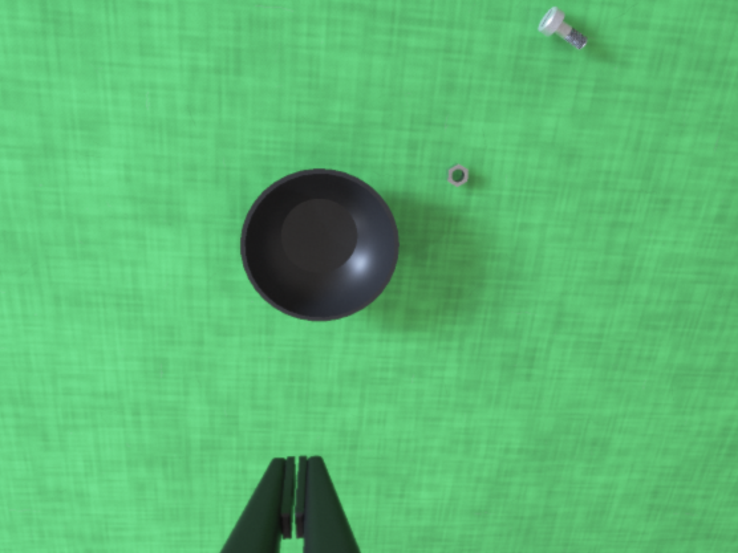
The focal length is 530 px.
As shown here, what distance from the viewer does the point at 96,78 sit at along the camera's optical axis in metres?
0.31

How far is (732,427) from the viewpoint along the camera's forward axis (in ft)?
1.48

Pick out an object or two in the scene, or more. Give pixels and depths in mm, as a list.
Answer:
- nut (461, 179): 354 mm
- bolt (562, 28): 323 mm
- bowl (319, 244): 358 mm

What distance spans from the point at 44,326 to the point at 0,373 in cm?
5.1

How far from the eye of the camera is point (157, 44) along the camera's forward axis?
311 millimetres

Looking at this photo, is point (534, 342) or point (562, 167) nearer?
point (562, 167)

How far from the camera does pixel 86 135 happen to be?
12.71 inches

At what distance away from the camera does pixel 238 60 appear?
319mm

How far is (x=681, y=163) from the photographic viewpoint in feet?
1.22

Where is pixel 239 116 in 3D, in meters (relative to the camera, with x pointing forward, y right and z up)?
(0.329, -0.081, 0.099)

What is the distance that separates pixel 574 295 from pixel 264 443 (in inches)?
10.19

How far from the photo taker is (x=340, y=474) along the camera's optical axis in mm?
426

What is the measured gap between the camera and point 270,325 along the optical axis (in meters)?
0.38

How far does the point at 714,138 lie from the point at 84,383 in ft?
1.54

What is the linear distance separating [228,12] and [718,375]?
0.45m

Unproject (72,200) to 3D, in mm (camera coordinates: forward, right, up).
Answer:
(334, -190, 48)

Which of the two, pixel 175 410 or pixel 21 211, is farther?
pixel 175 410
